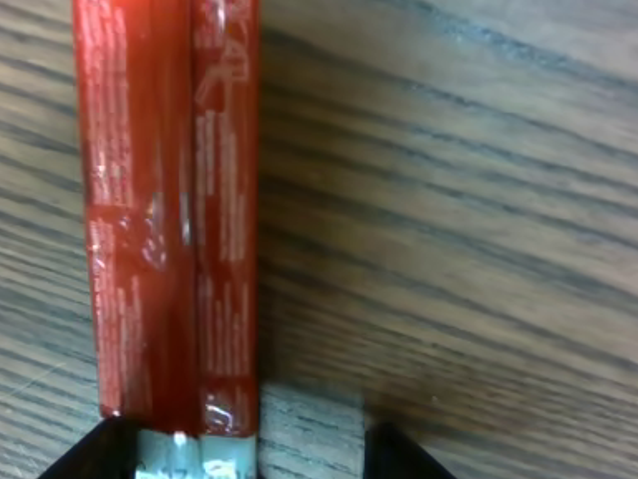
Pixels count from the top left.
Question: What's the distance between point [522, 388] and the slim red stick packet at pixel [173, 188]? [inches]
Answer: About 2.8 in.

Question: What's the distance between point [574, 22] and point [186, 201]? [inches]
Answer: About 2.6 in.

Question: What's the distance between point [35, 15] and point [12, 377]? [inches]
Answer: About 2.7 in.

Question: What's the distance between point [126, 360] and point [121, 7]? [inches]
Answer: About 2.3 in.

